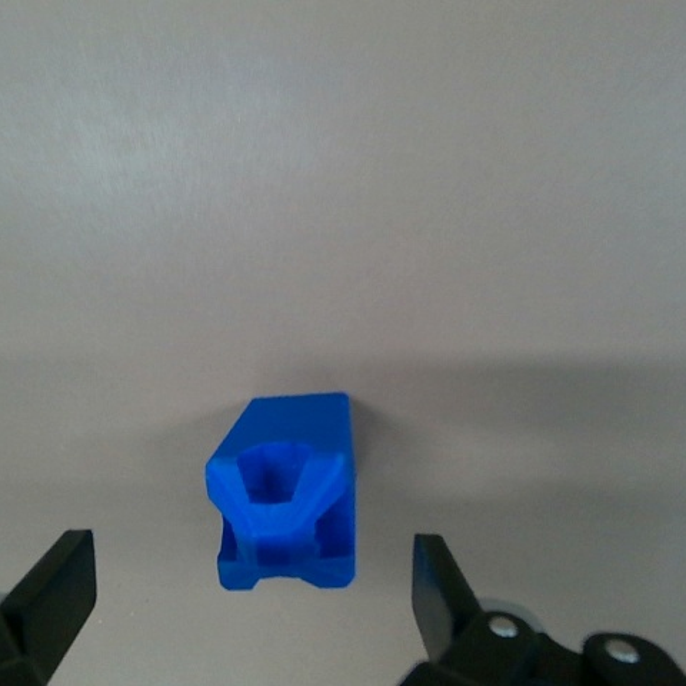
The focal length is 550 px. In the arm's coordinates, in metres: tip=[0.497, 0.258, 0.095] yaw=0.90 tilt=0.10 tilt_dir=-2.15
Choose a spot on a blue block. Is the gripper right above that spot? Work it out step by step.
Blue block: pixel (280, 475)
Going straight down, the gripper lands at: (270, 513)
Offset right in the image ≈ 0.002 m
Offset up in the image ≈ 0.008 m
Image right, in the arm's axes = (cos(yaw), sin(yaw)) = (cos(0.90), sin(0.90)) = (0.622, 0.783)
Image up, in the arm's axes = (-sin(yaw), cos(yaw)) = (-0.783, 0.622)
Move = offset right × image right + offset up × image up = 0.002 × (0.622, 0.783) + 0.008 × (-0.783, 0.622) = (-0.005, 0.007) m
New position = tip + move = (0.497, 0.258) + (-0.005, 0.007) = (0.492, 0.265) m
Distance to move = √((-0.005)² + 0.007²) = 0.009 m
Lined up (within 0.02 m)? 0.009 < 0.02, so yes
